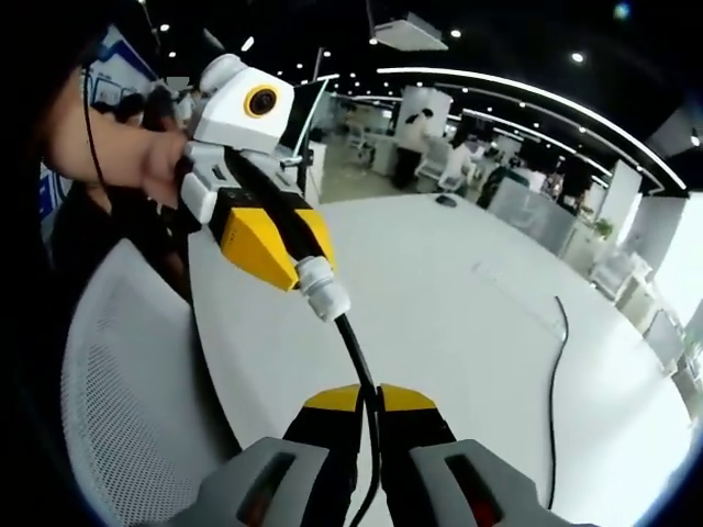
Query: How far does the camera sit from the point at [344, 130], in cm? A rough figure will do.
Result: 463
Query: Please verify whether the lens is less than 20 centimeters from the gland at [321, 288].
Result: Yes.
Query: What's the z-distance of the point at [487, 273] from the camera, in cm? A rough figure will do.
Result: 52
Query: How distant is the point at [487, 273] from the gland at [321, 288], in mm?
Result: 531
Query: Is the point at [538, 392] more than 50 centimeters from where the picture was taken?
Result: No.
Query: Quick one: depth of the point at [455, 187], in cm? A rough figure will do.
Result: 270
